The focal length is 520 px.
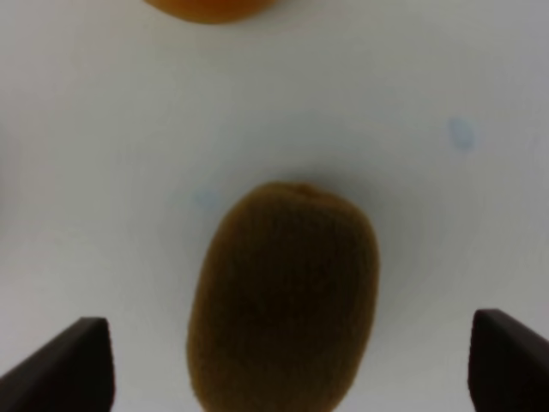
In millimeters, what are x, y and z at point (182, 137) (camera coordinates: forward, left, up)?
(183, 33, 24)

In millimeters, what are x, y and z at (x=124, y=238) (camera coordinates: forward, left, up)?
(186, 54, -11)

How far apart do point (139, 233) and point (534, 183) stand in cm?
14.4

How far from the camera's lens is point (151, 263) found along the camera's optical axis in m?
0.188

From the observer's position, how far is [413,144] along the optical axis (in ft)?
0.616

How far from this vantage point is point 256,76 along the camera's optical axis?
0.596ft

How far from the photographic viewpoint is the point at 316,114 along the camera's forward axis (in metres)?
0.184

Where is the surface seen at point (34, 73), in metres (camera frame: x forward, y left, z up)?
(0.177, 0.081, 0.045)

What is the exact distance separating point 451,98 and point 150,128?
106 millimetres

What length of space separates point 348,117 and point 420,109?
26 mm

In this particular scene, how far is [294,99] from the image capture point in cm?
18.3

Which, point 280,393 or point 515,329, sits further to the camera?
point 280,393

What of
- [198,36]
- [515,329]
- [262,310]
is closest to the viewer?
[515,329]

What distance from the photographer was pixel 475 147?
18.9cm

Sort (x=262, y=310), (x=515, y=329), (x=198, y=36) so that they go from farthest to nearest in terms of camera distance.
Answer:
(x=198, y=36), (x=262, y=310), (x=515, y=329)

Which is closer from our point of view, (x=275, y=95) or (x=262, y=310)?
(x=262, y=310)

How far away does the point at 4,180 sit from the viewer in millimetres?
181

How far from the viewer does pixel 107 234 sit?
186mm

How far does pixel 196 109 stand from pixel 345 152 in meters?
0.055

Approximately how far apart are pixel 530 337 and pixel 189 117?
128mm

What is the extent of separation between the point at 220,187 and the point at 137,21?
6.2 centimetres

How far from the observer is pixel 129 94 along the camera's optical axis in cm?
18.0
